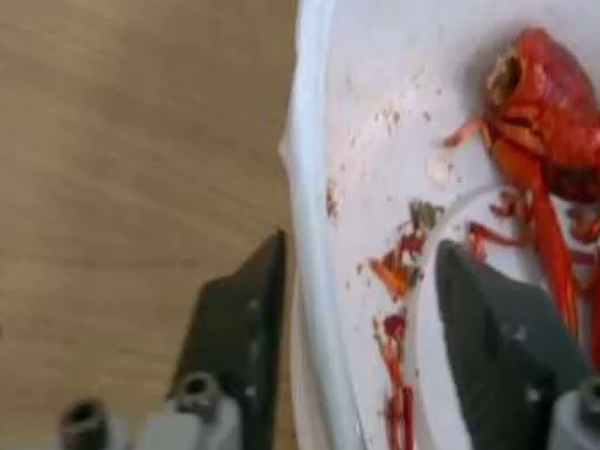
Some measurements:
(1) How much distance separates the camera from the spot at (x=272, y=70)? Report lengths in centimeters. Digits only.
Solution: 21.9
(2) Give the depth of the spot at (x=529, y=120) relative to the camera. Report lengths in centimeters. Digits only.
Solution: 20.3
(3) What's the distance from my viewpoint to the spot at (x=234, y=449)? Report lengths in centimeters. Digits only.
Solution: 7.9
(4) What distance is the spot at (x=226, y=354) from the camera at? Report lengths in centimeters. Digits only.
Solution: 8.8
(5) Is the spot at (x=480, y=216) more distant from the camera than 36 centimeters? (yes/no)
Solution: No
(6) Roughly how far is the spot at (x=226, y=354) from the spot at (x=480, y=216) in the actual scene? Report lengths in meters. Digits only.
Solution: 0.140
